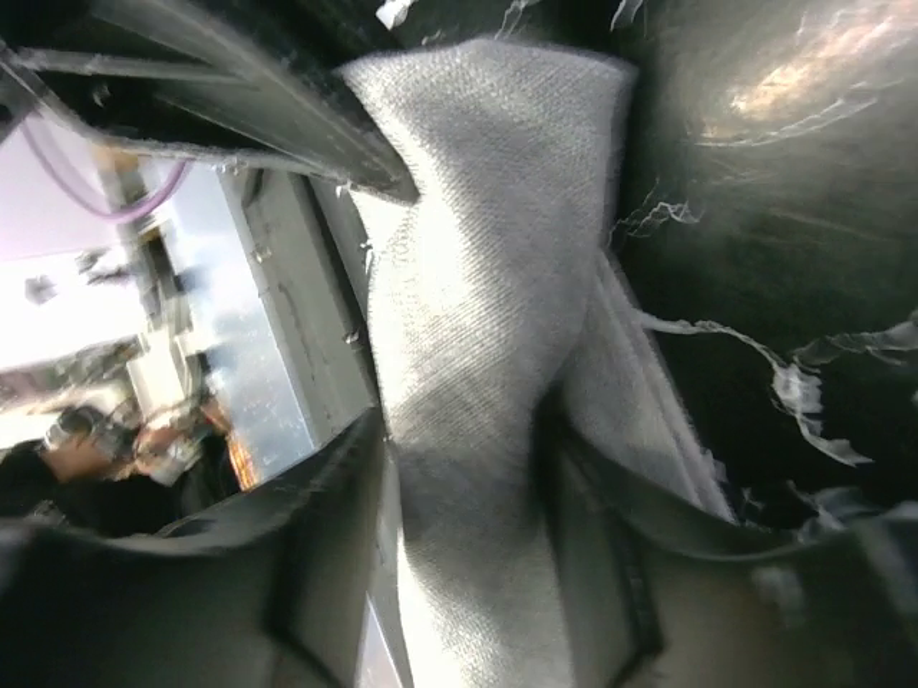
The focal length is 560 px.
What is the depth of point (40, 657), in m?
0.036
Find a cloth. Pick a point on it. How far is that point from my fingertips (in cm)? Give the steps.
Where the fingertips would meet: pixel (458, 423), depth ≈ 14.9 cm
Cloth: pixel (498, 300), depth ≈ 10.8 cm
Ahead = object depth − fingertip depth = 10.8 − 14.9 = -4.1 cm
Right of the fingertips ≈ 0.8 cm
Down from the fingertips ≈ -2.9 cm
Distance = √(ahead² + right² + down²) = √((-4.1)² + 0.8² + (-2.9)²) = 5.1 cm
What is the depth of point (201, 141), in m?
0.120
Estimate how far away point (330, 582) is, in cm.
9.2
